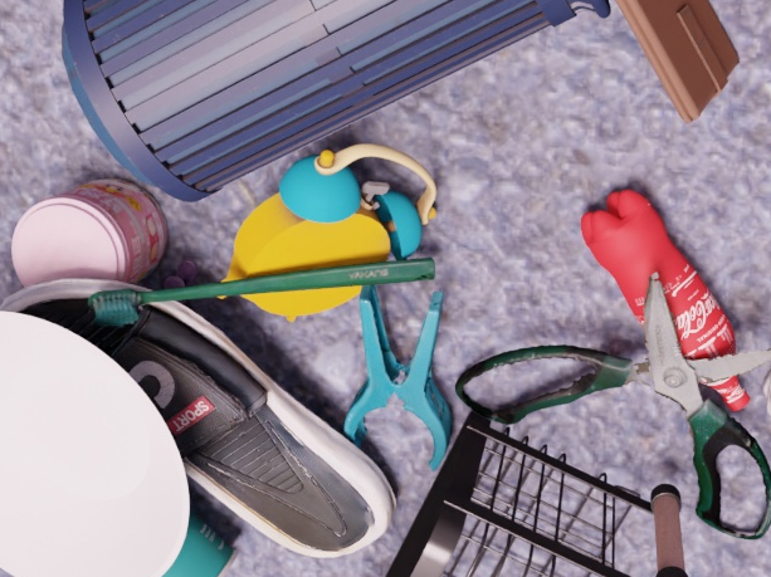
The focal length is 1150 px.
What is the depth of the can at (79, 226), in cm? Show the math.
Endpoints: (13, 235), (168, 229)
Actual span: about 9.0 cm
Span in the image = sqrt((168 - 13)^2 + (235 - 229)^2) = 155 px
Distance from the camera = focal length * actual span / span in the image = 1150 * 9.0 / 155 = 66.8 cm
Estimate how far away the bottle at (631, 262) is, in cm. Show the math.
Endpoints: (604, 205), (743, 409)
Actual span: about 13.8 cm
Span in the image = sqrt((743 - 604)^2 + (409 - 205)^2) = 247 px
Distance from the camera = focal length * actual span / span in the image = 1150 * 13.8 / 247 = 64.3 cm
